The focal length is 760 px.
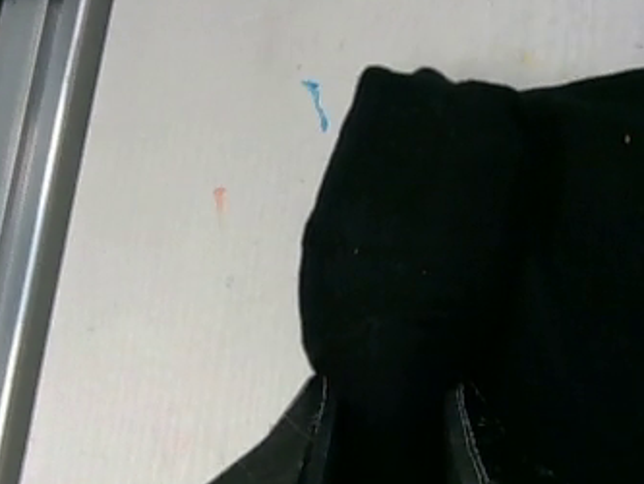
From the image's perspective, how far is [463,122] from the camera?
0.140 metres

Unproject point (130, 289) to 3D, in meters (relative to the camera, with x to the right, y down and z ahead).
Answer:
(-0.052, 0.013, 0.215)

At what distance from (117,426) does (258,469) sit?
0.120m

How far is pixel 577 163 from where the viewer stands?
139 millimetres

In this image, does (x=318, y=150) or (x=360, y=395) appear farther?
(x=318, y=150)

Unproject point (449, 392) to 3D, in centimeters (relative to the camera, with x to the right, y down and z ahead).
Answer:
(2.2, 2.6, 12.9)

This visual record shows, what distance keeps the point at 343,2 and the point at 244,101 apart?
0.037m

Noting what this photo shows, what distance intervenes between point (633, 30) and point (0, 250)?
7.53 inches

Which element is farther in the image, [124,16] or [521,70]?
[124,16]

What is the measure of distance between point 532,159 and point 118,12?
15.6 centimetres

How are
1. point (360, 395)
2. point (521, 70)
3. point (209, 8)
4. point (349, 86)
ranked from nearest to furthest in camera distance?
point (360, 395)
point (521, 70)
point (349, 86)
point (209, 8)

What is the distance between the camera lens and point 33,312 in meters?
0.233

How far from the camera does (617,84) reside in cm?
14.4

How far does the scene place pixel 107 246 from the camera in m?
0.224

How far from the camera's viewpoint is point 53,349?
22.6cm

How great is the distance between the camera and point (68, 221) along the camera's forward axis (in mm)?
236

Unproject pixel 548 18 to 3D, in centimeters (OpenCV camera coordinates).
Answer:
(5.1, -5.1, 17.0)

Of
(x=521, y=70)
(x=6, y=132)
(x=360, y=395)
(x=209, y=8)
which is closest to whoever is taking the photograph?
(x=360, y=395)

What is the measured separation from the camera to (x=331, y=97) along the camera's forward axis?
19.5 centimetres

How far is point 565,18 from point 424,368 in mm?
91

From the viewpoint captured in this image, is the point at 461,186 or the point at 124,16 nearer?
the point at 461,186

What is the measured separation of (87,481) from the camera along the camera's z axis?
20.8 centimetres
